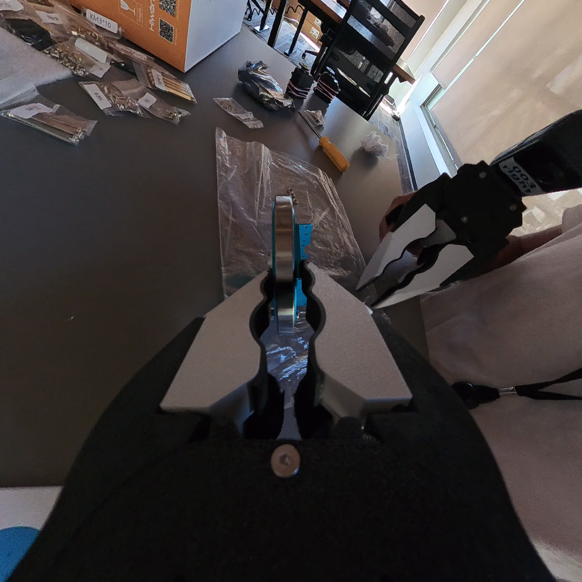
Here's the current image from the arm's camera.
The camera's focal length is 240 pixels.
I'm wondering how far the surface at (302,216) is from the orange-handled screwdriver at (333,154).

~18.2 centimeters

Looking at this photo, what's the depth of the orange-handled screwdriver at (333,154)?

~39.7 centimeters

hey which is further back, the surface at (470,199) or the surface at (302,216)

The surface at (302,216)

does the surface at (199,398) sit closer to the lens than the surface at (460,68) does

Yes

I'd like the distance from the camera to the surface at (419,65).

~459.5 centimeters

Is the gap between the camera and the surface at (54,112) smaller than 50 centimeters?

Yes

What's the camera depth reading for the surface at (485,219)?

~22.1 centimeters

